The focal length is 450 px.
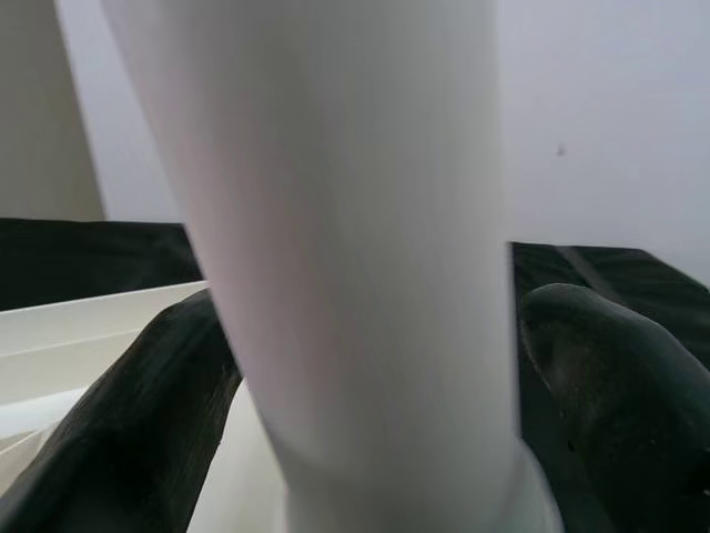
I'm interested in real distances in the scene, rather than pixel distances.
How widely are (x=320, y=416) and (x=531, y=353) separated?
0.046 meters

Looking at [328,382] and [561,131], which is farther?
[561,131]

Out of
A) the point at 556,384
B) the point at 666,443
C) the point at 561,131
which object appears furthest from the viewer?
the point at 561,131

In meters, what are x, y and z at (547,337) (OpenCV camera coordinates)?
(0.036, 0.015, 0.082)

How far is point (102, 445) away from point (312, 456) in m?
0.029

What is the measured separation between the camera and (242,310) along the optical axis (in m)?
0.066

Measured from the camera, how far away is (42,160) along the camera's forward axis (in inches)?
31.59

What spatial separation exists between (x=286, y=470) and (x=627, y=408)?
5.5 centimetres

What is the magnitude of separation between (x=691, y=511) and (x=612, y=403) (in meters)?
0.016

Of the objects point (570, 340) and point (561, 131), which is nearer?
point (570, 340)

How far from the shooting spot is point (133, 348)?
6.7 centimetres

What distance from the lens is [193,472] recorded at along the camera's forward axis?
2.48 inches

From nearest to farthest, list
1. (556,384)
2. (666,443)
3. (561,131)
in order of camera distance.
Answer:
1. (666,443)
2. (556,384)
3. (561,131)

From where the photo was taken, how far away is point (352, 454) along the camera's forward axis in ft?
0.213

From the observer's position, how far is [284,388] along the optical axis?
2.63 inches

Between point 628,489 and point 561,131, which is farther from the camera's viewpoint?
point 561,131

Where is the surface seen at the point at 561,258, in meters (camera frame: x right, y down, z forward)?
(0.231, -0.001, 0.490)

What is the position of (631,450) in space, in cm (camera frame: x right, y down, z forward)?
(3.9, 2.7, 6.2)

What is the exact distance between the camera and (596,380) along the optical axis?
0.070 meters

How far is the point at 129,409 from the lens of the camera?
2.38 inches

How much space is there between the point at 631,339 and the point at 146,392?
7.3cm

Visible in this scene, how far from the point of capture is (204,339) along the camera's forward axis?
0.220 feet

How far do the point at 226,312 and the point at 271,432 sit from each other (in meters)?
0.022
